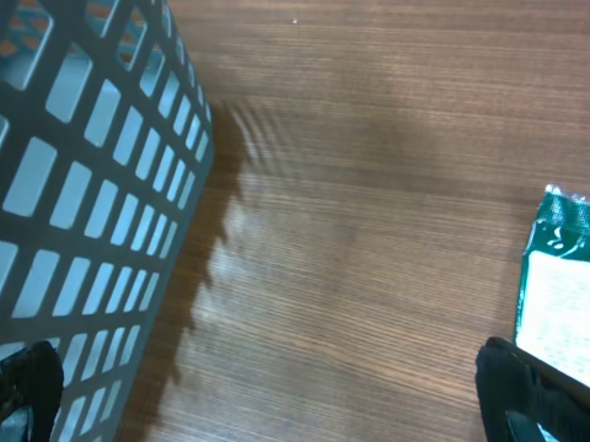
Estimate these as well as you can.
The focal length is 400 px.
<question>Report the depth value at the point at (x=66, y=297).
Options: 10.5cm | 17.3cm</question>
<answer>17.3cm</answer>
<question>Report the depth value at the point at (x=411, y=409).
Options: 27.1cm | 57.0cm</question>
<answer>27.1cm</answer>
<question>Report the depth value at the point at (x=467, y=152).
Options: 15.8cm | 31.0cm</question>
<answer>31.0cm</answer>
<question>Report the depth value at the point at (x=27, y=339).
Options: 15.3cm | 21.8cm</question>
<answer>15.3cm</answer>
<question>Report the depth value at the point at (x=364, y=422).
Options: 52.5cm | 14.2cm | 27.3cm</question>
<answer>27.3cm</answer>
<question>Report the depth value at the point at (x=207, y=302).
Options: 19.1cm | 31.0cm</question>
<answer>31.0cm</answer>
